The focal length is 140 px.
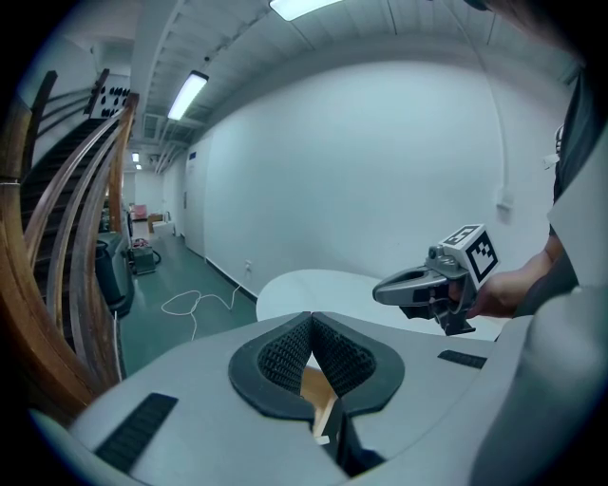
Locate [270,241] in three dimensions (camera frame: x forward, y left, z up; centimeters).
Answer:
(119.7, 32.5, 0.4)

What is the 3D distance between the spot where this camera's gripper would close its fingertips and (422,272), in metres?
0.199

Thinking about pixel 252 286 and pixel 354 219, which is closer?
pixel 354 219

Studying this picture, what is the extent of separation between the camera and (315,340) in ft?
0.314

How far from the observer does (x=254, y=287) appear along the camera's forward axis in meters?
1.433

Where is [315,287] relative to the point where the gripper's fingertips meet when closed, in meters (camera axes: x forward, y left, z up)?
(0.496, -0.024, -0.143)

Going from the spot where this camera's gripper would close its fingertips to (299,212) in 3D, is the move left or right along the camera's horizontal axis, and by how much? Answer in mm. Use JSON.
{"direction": "left", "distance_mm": 70}

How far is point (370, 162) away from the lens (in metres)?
0.708

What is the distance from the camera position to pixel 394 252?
716 mm

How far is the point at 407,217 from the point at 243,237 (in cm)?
139.2

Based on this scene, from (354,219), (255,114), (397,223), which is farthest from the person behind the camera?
(255,114)

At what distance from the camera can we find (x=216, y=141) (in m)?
1.554

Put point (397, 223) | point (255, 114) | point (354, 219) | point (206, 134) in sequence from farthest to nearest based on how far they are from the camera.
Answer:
point (206, 134) → point (255, 114) → point (354, 219) → point (397, 223)

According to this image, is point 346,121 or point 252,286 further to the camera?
point 252,286

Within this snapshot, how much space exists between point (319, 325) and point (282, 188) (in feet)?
3.571

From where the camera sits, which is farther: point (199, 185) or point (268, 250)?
point (199, 185)

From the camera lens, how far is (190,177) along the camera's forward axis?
2.075 m

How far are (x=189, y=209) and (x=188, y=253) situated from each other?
0.847 meters

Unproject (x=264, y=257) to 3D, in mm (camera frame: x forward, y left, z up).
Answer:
(1266, 398, -143)

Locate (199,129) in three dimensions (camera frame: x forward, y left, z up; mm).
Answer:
(1882, 2022, 2103)

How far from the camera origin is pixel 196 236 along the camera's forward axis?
2.162m

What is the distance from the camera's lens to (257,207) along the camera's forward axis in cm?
122.3

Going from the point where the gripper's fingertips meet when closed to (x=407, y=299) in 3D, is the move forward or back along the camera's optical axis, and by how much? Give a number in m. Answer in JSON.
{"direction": "forward", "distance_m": 0.058}

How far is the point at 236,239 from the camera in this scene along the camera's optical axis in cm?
148.3

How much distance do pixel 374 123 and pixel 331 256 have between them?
860mm

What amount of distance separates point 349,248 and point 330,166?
52.4 cm

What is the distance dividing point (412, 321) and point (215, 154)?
252.4cm
